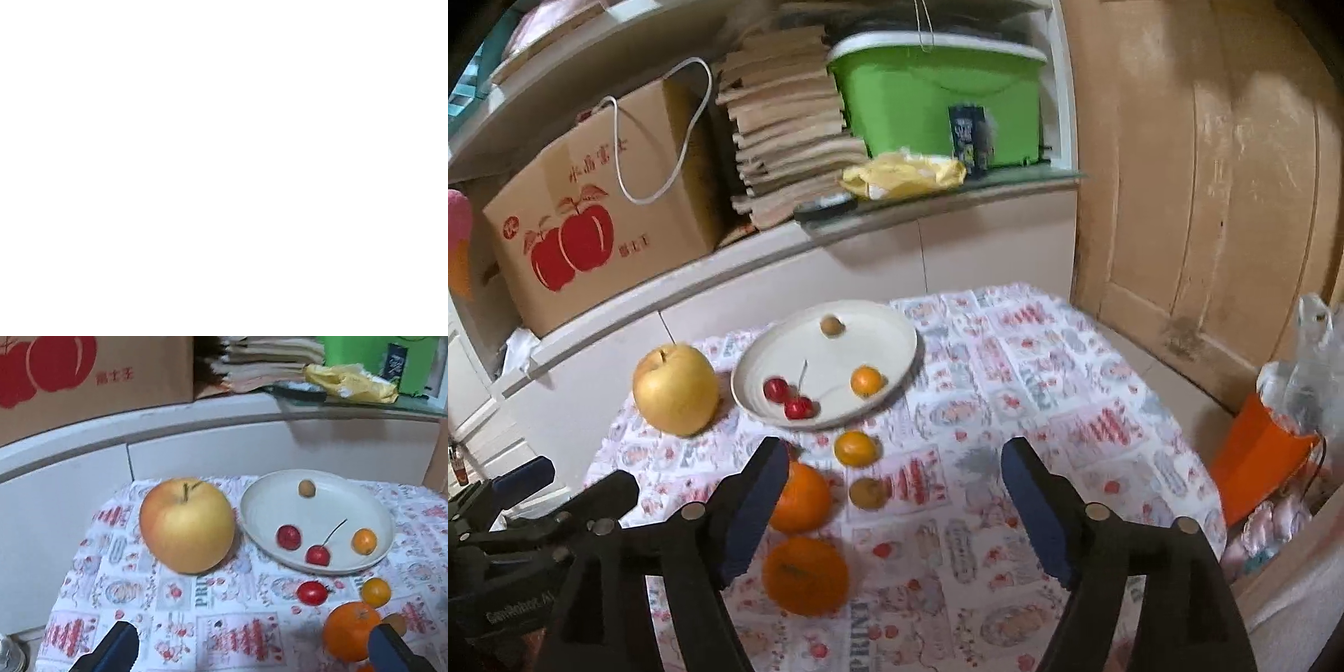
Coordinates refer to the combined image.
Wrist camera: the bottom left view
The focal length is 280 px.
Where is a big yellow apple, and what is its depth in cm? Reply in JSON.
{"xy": [186, 525], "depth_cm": 22.9}
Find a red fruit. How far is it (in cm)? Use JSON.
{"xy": [312, 593], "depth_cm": 25.1}
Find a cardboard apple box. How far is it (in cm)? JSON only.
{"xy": [70, 344], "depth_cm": 24.9}
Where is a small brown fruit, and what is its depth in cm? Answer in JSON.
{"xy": [306, 488], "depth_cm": 37.6}
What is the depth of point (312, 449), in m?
0.52
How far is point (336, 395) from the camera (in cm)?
40.7
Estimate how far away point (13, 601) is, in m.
0.41
